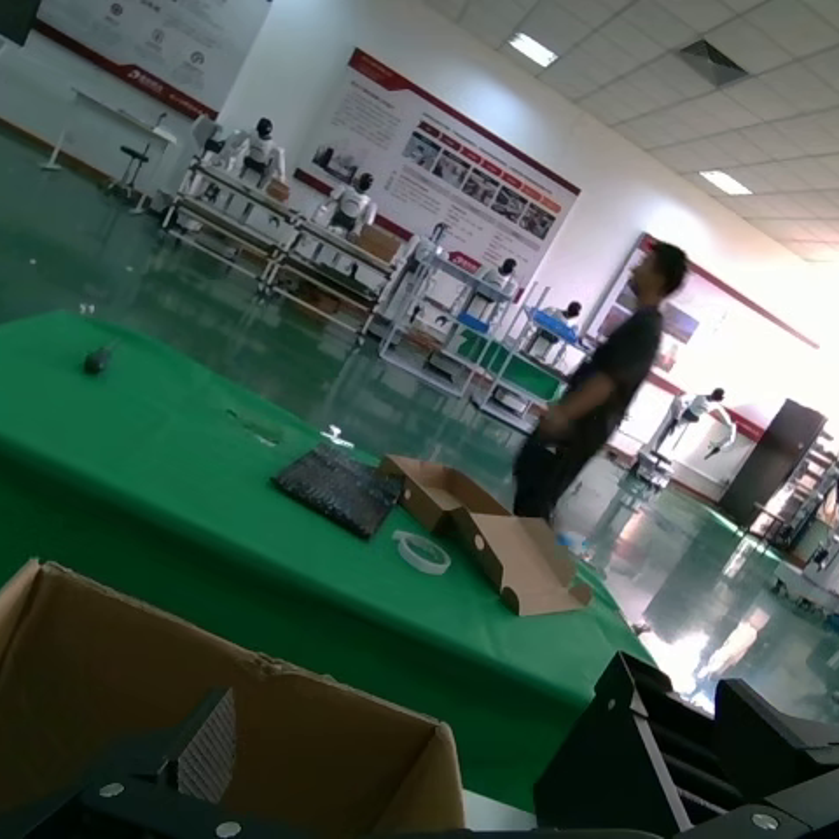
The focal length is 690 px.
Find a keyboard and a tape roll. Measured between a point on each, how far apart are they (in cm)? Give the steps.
Keyboard: at (343, 492), depth ≈ 111.2 cm
Tape roll: at (418, 553), depth ≈ 106.2 cm
Offset across the image ≈ 15.3 cm
Depth offset = 111.2 − 106.2 = 5.0 cm
Distance = √(offset across the image² + depth offset²) = √(15.3² + 5.0²) = 16.1 cm
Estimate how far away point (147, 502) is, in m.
0.803
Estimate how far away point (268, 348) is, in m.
4.984
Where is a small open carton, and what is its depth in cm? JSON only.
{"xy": [492, 544], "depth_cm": 113.3}
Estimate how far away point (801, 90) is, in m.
5.068
